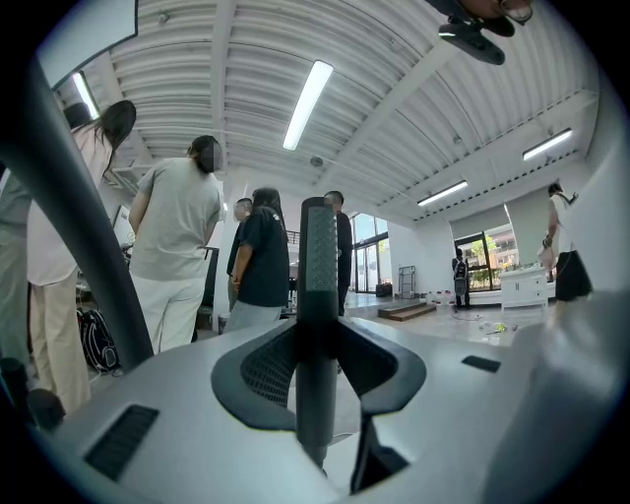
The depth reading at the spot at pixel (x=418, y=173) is 2.33 metres.
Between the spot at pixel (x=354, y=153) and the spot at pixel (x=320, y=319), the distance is 2.45 metres.
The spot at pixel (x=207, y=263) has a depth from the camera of 2.24 metres.
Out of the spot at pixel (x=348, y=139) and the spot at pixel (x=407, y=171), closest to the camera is the spot at pixel (x=348, y=139).
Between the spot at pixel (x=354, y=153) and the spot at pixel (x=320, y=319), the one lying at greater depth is the spot at pixel (x=354, y=153).
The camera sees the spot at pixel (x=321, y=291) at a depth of 0.10 metres.
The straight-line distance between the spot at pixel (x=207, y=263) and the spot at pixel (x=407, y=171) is 3.95 metres.
